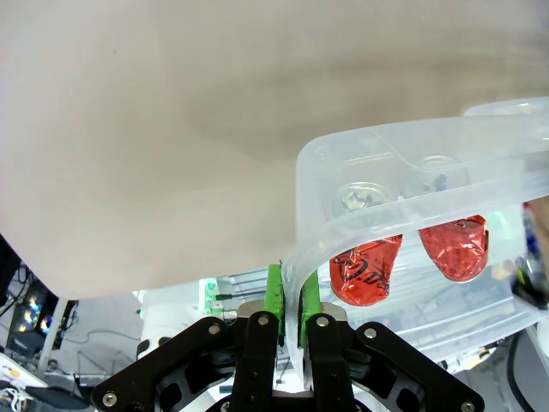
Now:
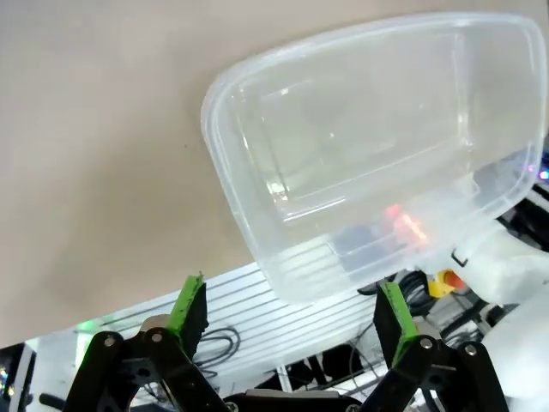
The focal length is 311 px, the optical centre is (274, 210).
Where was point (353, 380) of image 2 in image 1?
[413, 340]
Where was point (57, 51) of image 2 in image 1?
[357, 33]
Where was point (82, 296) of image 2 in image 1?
[278, 245]
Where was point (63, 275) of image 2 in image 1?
[271, 226]
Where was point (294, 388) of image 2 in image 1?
hidden
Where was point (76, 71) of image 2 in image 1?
[371, 58]
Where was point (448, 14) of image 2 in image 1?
out of view
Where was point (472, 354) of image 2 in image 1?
on the gripper
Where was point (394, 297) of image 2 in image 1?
on the gripper
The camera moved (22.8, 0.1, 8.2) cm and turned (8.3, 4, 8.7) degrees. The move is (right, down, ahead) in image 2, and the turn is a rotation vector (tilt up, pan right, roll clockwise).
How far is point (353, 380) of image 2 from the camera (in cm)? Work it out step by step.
Match in image 1: (413, 340)
Lens distortion: too large to triangulate
Depth by eye ≈ 73.0 cm
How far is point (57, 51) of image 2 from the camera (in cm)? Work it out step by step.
Match in image 1: (357, 33)
Lens distortion: too large to triangulate
Depth by eye ≈ 20.0 cm
